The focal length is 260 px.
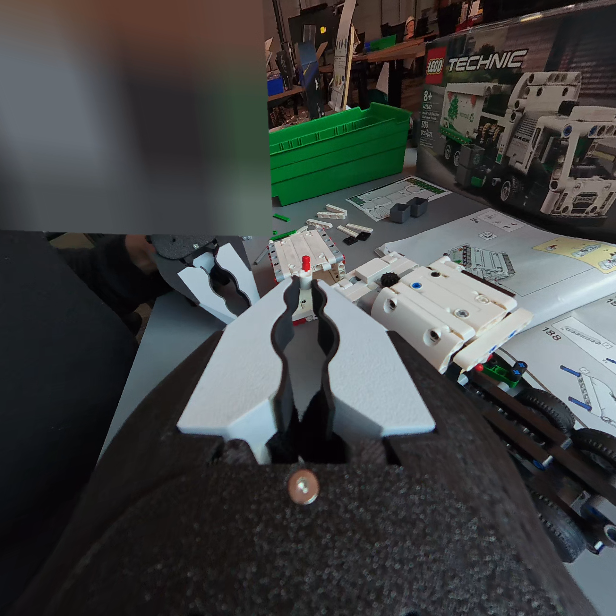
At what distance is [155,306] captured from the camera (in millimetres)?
391

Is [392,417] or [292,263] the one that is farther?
[292,263]

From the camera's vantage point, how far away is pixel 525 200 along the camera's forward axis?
0.331 meters

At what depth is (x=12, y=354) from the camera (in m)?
0.213

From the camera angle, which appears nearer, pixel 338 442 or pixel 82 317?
pixel 338 442

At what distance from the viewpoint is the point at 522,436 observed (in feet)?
0.492

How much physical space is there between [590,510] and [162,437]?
0.196 m

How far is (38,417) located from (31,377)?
1.34 inches

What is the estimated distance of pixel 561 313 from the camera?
23.0 cm

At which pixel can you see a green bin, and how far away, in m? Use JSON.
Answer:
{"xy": [336, 156], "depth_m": 0.494}

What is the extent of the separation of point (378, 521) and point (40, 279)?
1.190ft

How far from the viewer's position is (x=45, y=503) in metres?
0.204

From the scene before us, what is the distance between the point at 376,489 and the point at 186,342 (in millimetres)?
311

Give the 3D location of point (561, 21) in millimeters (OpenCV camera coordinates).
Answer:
(238, -269, 242)

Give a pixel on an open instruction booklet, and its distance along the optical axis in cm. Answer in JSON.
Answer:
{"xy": [550, 266], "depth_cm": 25.4}

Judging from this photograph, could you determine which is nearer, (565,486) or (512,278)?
(565,486)

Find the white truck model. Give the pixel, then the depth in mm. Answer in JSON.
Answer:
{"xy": [433, 306], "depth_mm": 149}

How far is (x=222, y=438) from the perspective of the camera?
0.205ft

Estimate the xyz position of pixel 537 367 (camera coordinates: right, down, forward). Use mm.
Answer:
(177, 46, 199)

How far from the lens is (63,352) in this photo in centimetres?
25.1
